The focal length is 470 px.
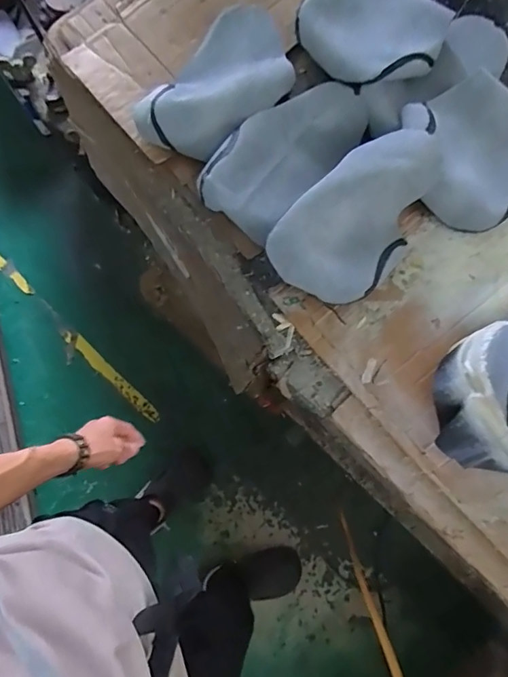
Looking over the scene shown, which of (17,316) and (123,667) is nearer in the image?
(123,667)

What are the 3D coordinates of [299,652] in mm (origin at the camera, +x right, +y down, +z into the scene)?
(128, 875, 1296)

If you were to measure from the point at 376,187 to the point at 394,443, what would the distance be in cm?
37.0

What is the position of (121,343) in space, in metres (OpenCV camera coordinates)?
(-0.418, 0.016, 1.467)

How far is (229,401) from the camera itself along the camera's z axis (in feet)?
4.593

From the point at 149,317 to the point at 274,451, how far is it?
0.562 meters

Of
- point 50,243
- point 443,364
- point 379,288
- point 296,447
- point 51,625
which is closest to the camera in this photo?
point 51,625

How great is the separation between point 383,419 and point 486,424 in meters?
0.139

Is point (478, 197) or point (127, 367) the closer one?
point (478, 197)

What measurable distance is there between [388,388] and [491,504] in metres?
0.206

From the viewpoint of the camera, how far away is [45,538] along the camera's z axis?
1.446 feet

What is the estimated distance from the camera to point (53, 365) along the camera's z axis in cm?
142.8

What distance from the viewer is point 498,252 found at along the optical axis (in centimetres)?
71.0

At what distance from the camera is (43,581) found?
0.397 m

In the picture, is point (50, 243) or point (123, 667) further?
point (50, 243)

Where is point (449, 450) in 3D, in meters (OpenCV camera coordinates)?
(0.253, 0.145, 0.603)

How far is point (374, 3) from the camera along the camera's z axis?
72.8cm

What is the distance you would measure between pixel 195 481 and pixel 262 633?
456mm

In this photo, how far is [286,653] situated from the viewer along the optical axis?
129.5 centimetres

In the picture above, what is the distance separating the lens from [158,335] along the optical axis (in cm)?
144.6

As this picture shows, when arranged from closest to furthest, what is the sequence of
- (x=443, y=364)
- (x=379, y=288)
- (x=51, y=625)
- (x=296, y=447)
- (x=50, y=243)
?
1. (x=51, y=625)
2. (x=443, y=364)
3. (x=379, y=288)
4. (x=296, y=447)
5. (x=50, y=243)

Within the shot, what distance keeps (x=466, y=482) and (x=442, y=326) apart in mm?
225

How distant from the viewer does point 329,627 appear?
1.313 m
